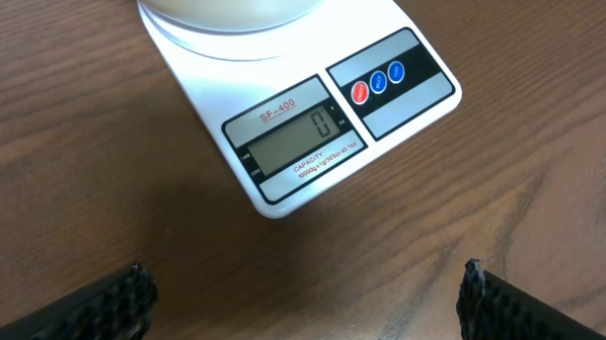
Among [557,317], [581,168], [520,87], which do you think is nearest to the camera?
[557,317]

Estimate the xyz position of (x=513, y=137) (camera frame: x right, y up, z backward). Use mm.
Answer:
(140, 22, -215)

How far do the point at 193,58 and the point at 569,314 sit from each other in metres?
0.262

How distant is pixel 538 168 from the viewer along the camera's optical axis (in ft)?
0.680

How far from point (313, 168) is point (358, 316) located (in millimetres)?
83

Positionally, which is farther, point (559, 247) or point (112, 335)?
point (559, 247)

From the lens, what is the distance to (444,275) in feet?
0.600

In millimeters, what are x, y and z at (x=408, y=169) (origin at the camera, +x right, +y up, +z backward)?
(66, 0, -204)

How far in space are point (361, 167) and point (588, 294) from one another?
0.148 m

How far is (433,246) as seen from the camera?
0.618ft

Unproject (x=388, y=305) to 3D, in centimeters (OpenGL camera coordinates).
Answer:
(4.7, -7.3, -17.7)

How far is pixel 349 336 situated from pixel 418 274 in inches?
2.00

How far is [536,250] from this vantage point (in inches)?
7.45

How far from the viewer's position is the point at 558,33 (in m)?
0.247

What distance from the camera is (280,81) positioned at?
19.8 cm

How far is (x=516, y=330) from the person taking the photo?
7.4 cm

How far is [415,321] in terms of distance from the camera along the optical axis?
0.174 metres

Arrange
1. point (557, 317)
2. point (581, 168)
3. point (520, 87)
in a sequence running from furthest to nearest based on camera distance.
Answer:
point (520, 87) → point (581, 168) → point (557, 317)

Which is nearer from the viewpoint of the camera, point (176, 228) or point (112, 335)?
point (112, 335)

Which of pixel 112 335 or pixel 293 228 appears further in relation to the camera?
pixel 293 228

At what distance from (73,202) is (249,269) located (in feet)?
0.361

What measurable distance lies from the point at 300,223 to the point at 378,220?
4.6 centimetres

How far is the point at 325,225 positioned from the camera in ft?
0.626
